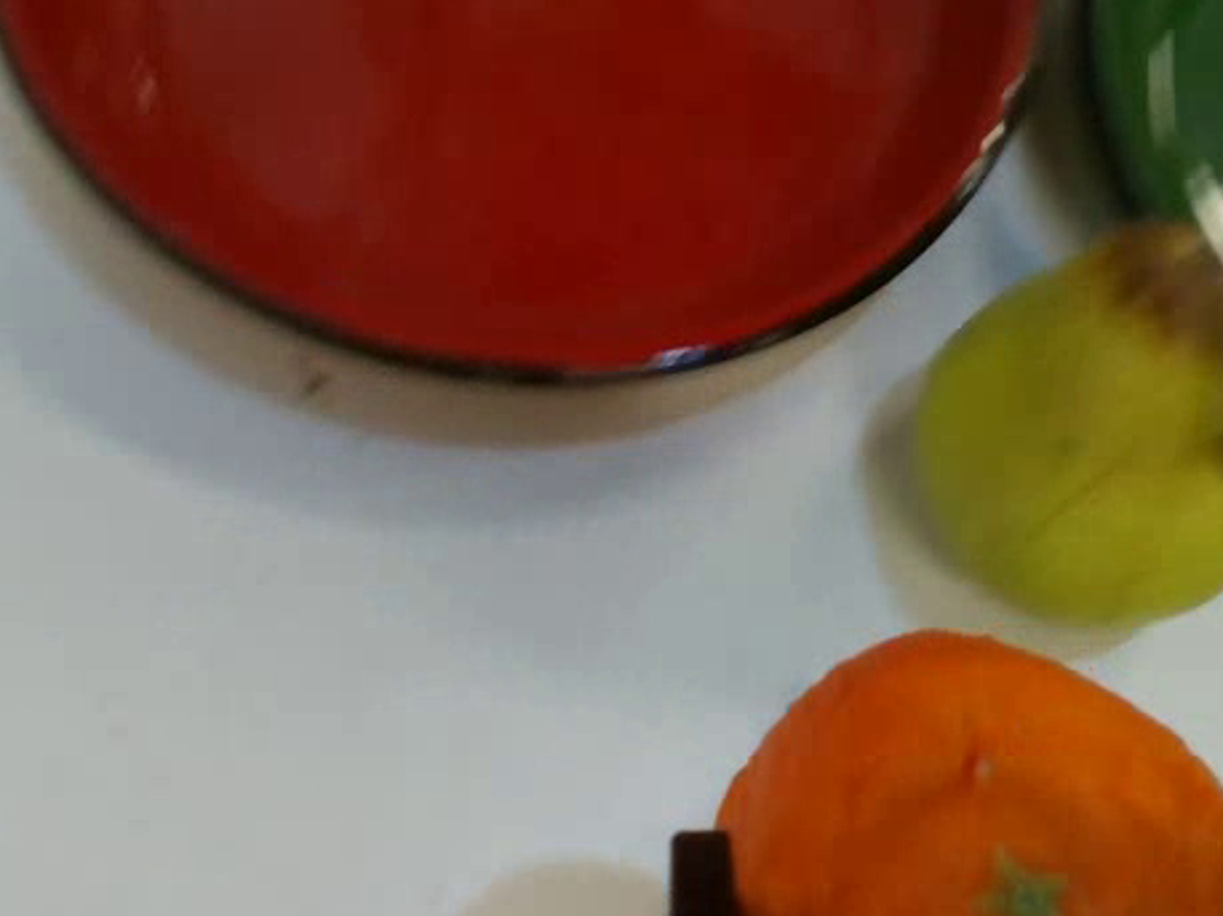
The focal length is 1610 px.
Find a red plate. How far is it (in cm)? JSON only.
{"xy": [506, 153], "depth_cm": 39.0}
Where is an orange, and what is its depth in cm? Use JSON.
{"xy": [984, 893], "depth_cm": 15.5}
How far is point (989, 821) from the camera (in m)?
0.16
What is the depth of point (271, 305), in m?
0.34
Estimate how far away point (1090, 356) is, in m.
0.31
